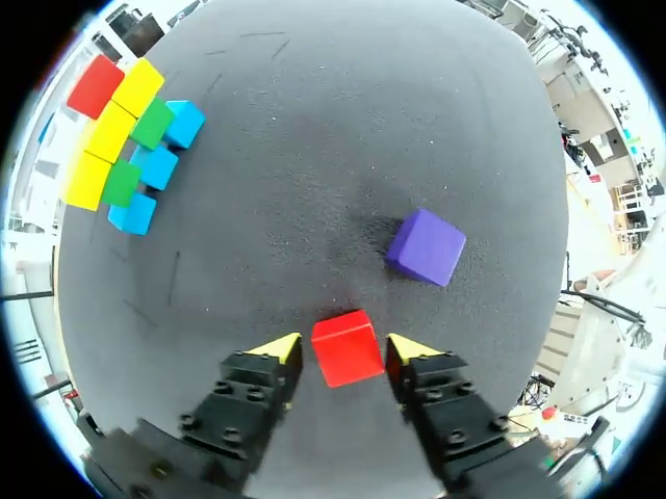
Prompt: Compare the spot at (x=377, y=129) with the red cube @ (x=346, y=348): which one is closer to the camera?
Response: red cube @ (x=346, y=348)

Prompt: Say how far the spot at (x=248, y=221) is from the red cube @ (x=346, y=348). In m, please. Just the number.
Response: 0.094

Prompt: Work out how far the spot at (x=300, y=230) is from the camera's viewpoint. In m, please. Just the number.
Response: 0.128

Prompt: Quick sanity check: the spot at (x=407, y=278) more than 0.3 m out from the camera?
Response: No

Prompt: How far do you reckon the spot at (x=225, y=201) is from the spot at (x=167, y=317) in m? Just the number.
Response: 0.101

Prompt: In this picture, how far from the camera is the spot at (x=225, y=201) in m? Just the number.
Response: 0.127

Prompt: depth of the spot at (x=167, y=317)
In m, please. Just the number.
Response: 0.122

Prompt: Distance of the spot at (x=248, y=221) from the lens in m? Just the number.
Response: 0.127

